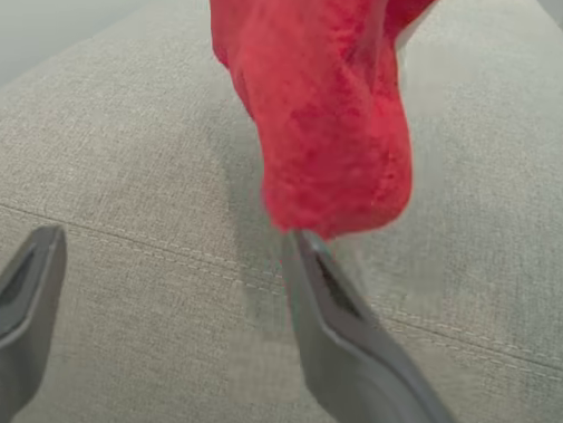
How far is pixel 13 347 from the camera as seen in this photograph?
73 mm

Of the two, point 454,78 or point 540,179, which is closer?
point 540,179

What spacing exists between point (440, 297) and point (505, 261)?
4.1 cm

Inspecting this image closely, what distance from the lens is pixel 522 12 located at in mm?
767

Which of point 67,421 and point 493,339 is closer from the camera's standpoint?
point 493,339

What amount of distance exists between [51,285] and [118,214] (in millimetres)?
212

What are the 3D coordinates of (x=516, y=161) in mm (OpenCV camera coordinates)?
(142, -31, 373)

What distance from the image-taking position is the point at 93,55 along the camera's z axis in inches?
17.03

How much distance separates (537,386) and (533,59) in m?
0.39

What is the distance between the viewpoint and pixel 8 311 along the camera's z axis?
7.6cm

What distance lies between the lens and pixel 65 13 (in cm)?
83.4

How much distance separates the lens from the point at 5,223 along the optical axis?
0.29 m

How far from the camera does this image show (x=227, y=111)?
14.41 inches

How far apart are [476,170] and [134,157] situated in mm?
203

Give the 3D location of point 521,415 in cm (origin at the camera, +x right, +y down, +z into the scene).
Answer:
(10.8, 9.3, 27.4)

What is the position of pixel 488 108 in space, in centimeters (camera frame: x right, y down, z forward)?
(14.6, -7.3, 43.0)

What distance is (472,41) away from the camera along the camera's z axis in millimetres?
570

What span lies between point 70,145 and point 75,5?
644mm

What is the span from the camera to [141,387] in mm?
291

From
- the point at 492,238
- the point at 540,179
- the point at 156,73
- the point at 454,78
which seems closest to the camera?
the point at 492,238

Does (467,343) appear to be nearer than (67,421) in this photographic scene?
Yes

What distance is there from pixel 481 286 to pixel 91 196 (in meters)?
0.21

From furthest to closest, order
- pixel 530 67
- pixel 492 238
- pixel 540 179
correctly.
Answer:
1. pixel 530 67
2. pixel 540 179
3. pixel 492 238
